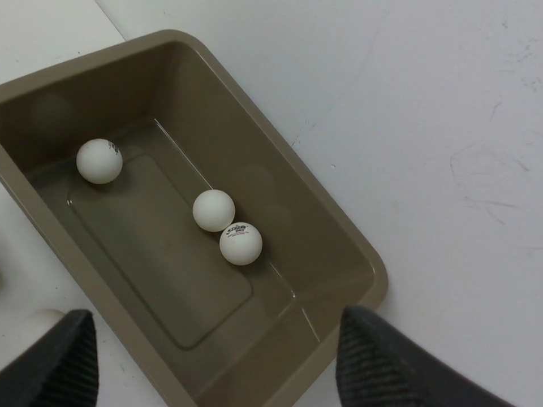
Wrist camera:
> How wide is the white table tennis ball at (99, 160) from the gripper's point of view? Reply in plain English.
I'd put it at 3.9 cm.
> what is distance of the white table tennis ball at (99, 160) to the camera
Reply in plain English.
Its depth is about 44.3 cm.
